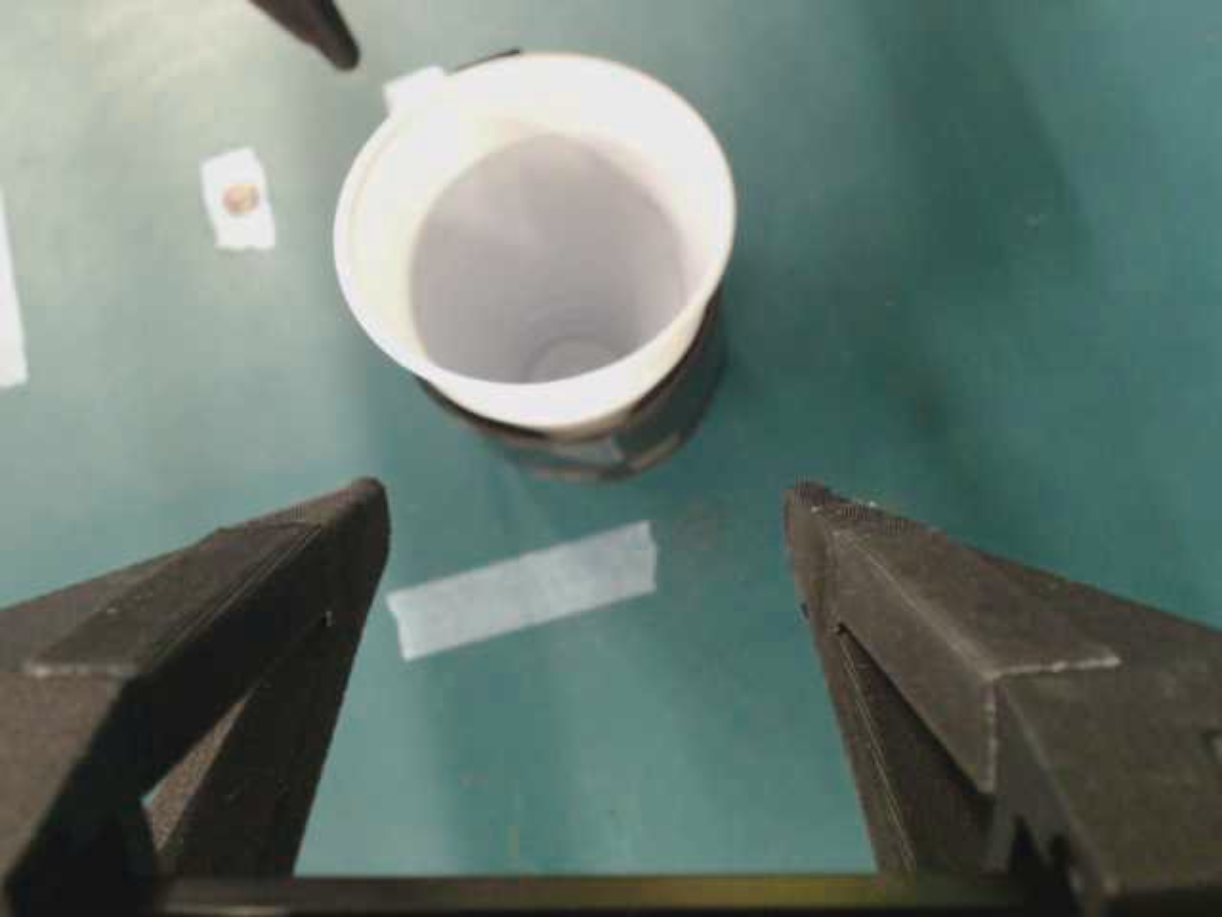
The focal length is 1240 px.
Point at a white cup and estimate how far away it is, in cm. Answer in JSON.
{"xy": [537, 214], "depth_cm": 28.6}
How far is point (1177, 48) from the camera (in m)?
0.321
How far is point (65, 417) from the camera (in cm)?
34.2
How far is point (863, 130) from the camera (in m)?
0.328
